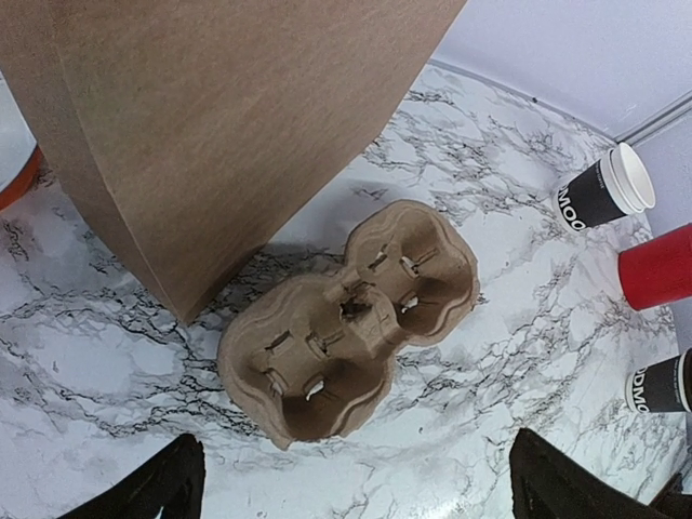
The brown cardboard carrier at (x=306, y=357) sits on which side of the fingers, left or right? left
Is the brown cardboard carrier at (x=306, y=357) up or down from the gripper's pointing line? down
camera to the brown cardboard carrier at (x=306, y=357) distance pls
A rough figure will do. approximately 26 cm
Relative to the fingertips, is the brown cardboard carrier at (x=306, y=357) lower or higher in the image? higher
